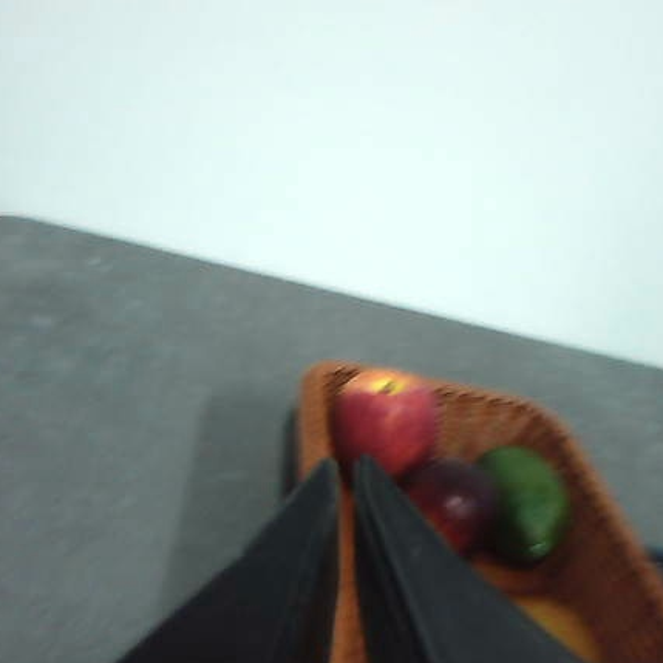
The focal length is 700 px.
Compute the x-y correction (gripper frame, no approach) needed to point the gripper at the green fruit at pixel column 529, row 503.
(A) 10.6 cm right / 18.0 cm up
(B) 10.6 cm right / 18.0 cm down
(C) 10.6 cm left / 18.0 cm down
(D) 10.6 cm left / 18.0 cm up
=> (B)
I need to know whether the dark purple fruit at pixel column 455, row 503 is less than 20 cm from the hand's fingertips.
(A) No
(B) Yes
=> (A)
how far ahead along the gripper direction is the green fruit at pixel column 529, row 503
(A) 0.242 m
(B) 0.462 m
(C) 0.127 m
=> (A)
